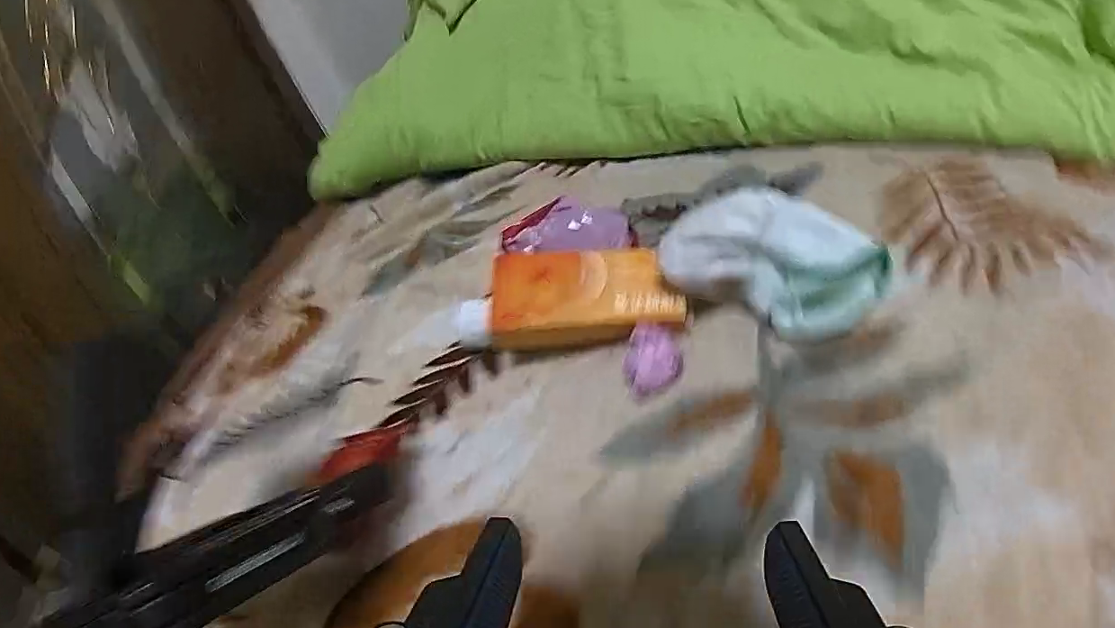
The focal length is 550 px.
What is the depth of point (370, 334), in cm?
36.8
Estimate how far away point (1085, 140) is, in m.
0.27
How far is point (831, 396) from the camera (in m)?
0.23
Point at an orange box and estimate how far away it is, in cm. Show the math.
Position in the image: (548, 299)
Opposite edges: (490, 302), (682, 294)
Size in the image = sqrt((682 - 490)**2 + (302 - 294)**2) = 192 px
Physical size ~ 9.7 cm
Depth = focal length * physical size / size in the image = 550 * 9.7 / 192 = 27.8 cm
